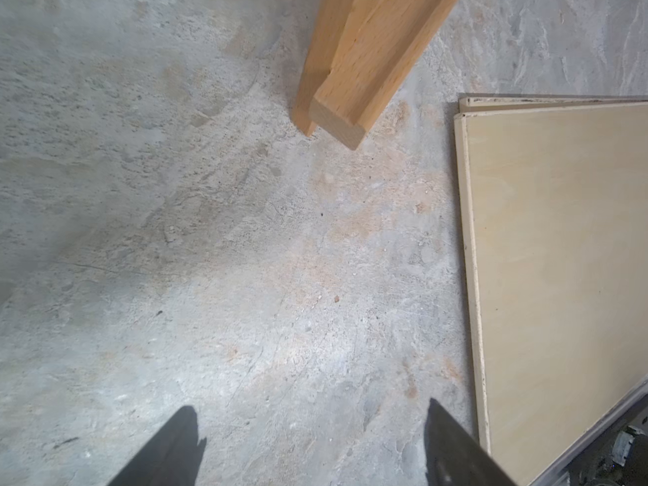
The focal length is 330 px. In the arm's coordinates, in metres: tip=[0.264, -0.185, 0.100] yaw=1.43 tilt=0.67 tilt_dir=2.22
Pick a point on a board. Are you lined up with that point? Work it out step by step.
Board: at (577, 175)
Spot straight below the gripper: (231, 328)
Gap right in the picture: about 0.333 m
Gap up in the picture: about 0.093 m
Picture right, in the arm's axes = (cos(yaw), sin(yaw)) = (cos(1.43), sin(1.43)) = (0.140, 0.990)
Picture up, in the arm's axes = (-sin(yaw), cos(yaw)) = (-0.990, 0.140)
Move = gap right * picture right + gap up * picture up = 0.333 * (0.140, 0.990) + 0.093 * (-0.990, 0.140) = (-0.045, 0.343) m
Target = tip + move = (0.264, -0.185) + (-0.045, 0.343) = (0.219, 0.158) m
Length of the move = sqrt((-0.045)^2 + 0.343^2) = 0.346 m
Lined up (within 0.02 m)? 0.346 >= 0.02, so no
